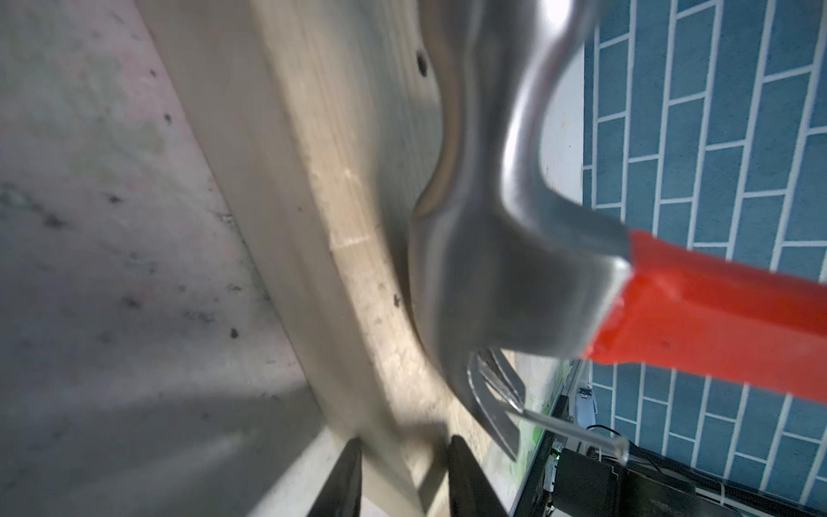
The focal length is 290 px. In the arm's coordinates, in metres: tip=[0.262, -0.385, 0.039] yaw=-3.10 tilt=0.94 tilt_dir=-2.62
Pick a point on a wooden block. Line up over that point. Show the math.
Wooden block: pixel (311, 101)
Spot straight below the gripper: (404, 441)
Offset right in the image ≈ -0.040 m
Offset up in the image ≈ 0.084 m
Image right, in the arm's axes = (cos(yaw), sin(yaw)) = (cos(-3.10), sin(-3.10)) = (-0.999, -0.042)
Image up, in the arm's axes = (-sin(yaw), cos(yaw)) = (0.042, -0.999)
Move = offset right × image right + offset up × image up = -0.040 × (-0.999, -0.042) + 0.084 × (0.042, -0.999) = (0.043, -0.082) m
New position = tip + move = (0.262, -0.385) + (0.043, -0.082) = (0.305, -0.467) m
Distance to move = √(0.043² + (-0.082)²) = 0.093 m
Already lined up (within 0.02 m)? 0.093 ≥ 0.02, so no
